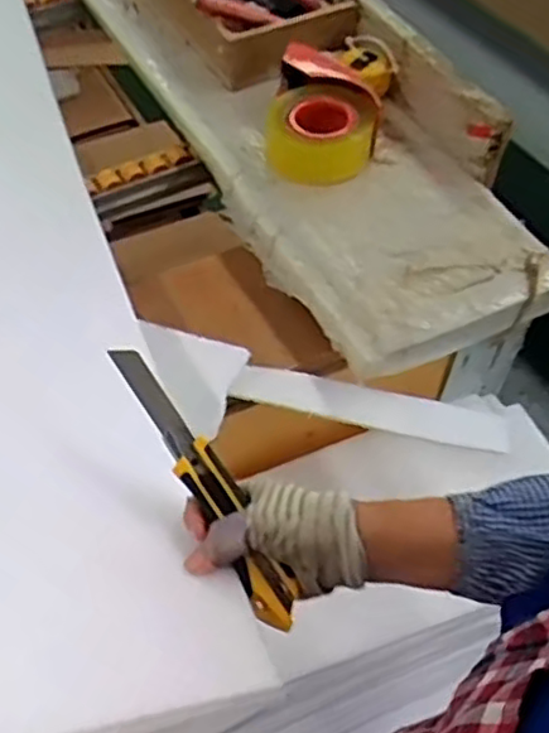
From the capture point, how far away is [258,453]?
36.11 inches

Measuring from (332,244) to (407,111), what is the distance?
0.234 meters

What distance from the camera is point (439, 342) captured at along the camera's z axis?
76.2 cm

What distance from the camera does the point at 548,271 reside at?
819 mm

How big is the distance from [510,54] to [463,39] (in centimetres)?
25.9

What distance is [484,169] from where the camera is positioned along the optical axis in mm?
895

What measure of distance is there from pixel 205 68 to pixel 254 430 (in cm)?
46.1

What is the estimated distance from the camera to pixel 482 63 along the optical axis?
2517 mm

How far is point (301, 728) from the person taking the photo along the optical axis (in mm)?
861

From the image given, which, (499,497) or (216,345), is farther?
(216,345)

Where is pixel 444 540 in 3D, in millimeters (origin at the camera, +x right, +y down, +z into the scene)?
(103, 106, 459)

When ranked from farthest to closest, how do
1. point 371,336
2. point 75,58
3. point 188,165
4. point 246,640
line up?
point 75,58, point 188,165, point 371,336, point 246,640

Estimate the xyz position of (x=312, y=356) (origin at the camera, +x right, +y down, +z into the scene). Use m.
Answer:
(0.038, -0.008, 0.799)

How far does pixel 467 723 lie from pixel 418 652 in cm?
60.0

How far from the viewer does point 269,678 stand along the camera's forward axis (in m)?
0.427

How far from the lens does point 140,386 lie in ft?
1.644

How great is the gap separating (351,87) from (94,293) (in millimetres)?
377

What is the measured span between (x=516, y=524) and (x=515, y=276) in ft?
1.365

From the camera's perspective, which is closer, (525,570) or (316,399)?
(525,570)

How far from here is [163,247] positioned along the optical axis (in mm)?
1601

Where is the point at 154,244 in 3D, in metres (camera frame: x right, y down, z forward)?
(-0.247, -0.244, 1.594)

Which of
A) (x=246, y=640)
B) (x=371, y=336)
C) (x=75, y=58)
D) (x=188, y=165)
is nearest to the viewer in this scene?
(x=246, y=640)

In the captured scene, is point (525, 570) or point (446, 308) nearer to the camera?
point (525, 570)
